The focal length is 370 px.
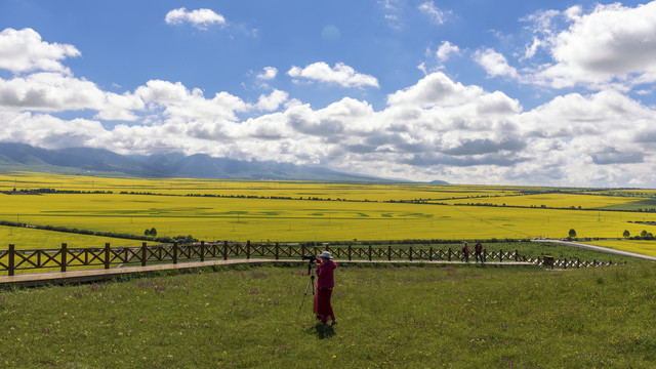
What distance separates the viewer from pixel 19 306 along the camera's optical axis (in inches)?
574

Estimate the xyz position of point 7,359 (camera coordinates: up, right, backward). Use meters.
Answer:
(-4.98, -9.13, -10.51)

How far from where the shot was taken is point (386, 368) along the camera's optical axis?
10.5 m

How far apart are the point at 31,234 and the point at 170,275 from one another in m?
40.7

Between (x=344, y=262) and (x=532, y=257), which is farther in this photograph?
(x=532, y=257)

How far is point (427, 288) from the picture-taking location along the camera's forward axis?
20000mm

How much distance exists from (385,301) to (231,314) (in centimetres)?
695

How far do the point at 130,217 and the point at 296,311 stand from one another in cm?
7126

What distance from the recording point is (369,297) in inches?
711

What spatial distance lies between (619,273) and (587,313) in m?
4.93

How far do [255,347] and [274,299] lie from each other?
560 cm

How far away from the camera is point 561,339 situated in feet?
37.7

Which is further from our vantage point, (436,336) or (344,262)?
(344,262)

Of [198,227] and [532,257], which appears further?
[198,227]

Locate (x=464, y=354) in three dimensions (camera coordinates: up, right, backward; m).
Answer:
(-5.09, 4.11, -11.06)

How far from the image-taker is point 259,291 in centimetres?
1909

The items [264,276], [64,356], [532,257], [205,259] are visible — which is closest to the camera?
[64,356]

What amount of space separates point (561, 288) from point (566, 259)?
116ft

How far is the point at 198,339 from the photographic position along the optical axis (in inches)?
495

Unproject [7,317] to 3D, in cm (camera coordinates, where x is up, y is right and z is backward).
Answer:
(-487, -1176, -1353)

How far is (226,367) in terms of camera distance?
10.6 metres

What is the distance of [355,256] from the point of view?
42781mm

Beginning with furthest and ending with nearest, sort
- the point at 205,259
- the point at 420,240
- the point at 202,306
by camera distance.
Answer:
1. the point at 420,240
2. the point at 205,259
3. the point at 202,306
